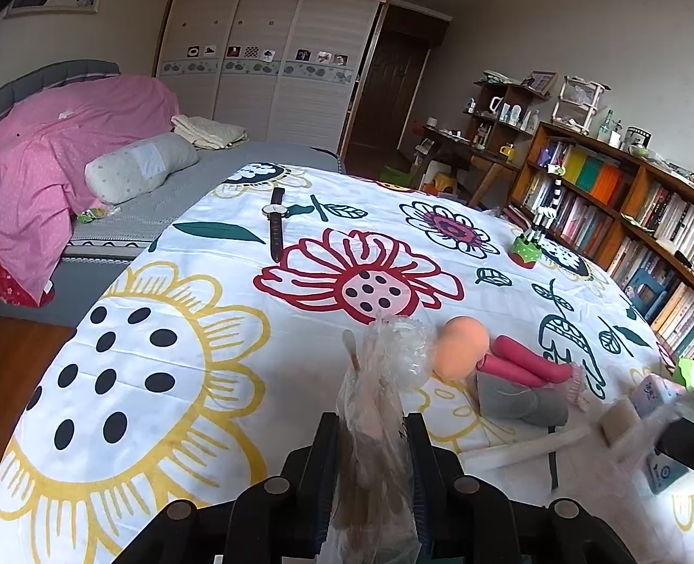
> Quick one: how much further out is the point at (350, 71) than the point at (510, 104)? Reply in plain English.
1.11 m.
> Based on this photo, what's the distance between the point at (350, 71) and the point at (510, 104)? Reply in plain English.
roughly 1.82 m
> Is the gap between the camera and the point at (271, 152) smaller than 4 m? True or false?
true
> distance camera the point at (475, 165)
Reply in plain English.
It's about 1.73 m away.
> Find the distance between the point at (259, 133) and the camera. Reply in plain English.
Approximately 3.26 m.
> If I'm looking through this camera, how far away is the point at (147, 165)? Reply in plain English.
Its depth is about 1.18 m.
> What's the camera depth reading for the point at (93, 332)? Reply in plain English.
About 0.19 m from the camera.
